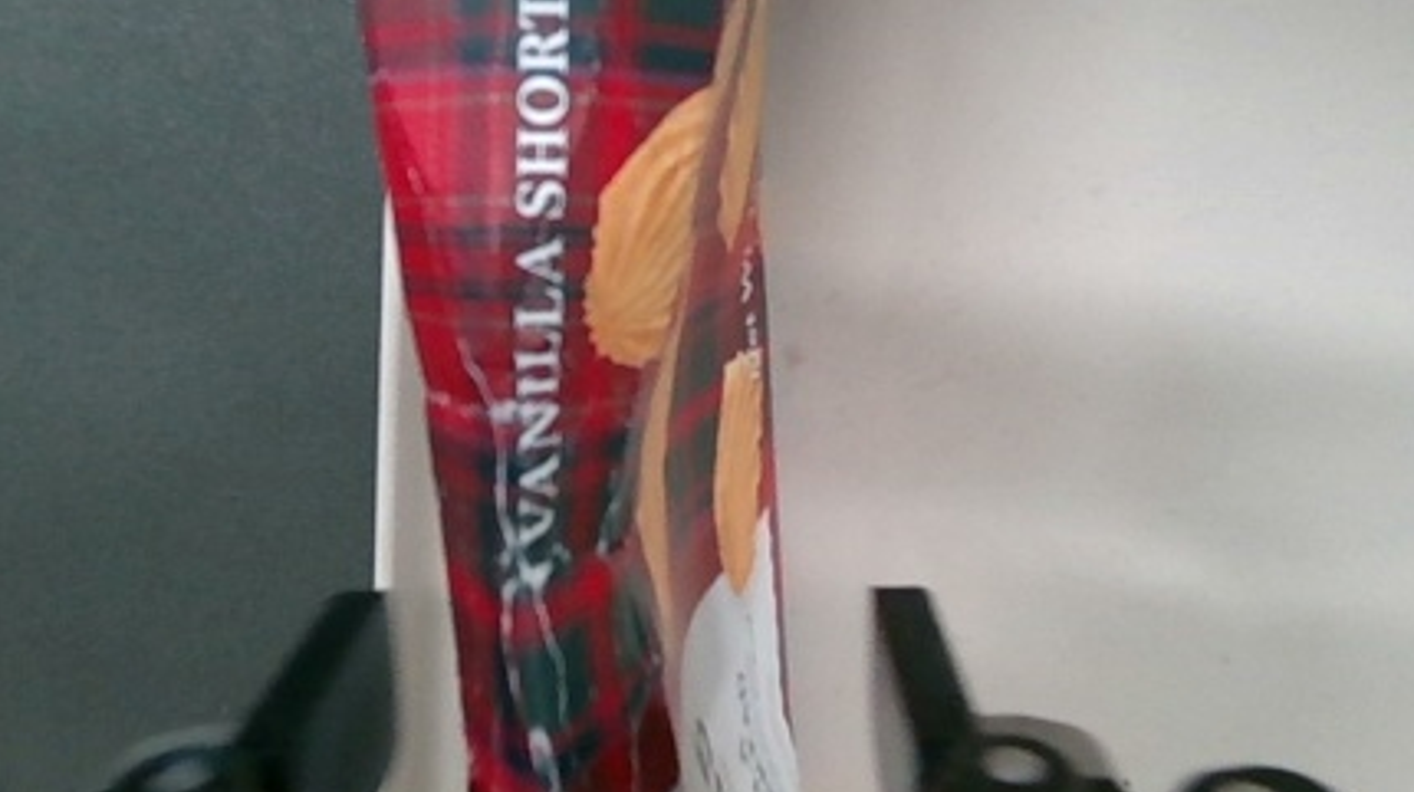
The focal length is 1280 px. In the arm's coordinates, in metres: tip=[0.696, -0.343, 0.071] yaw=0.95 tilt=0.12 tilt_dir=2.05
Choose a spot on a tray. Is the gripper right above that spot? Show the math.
Tray: at (1264, 106)
Spot straight below the gripper: (618, 632)
Offset right in the image ≈ 0.115 m
Offset up in the image ≈ 0.068 m
Image right, in the arm's axes = (cos(yaw), sin(yaw)) = (cos(0.95), sin(0.95)) = (0.582, 0.813)
Image up, in the arm's axes = (-sin(yaw), cos(yaw)) = (-0.813, 0.582)
Move = offset right * image right + offset up * image up = 0.115 * (0.582, 0.813) + 0.068 * (-0.813, 0.582) = (0.012, 0.133) m
Goal = tip + move = (0.696, -0.343) + (0.012, 0.133) = (0.708, -0.210) m
Distance to move = sqrt(0.012^2 + 0.133^2) = 0.134 m
Lined up (within 0.02 m)? 0.134 >= 0.02, so no
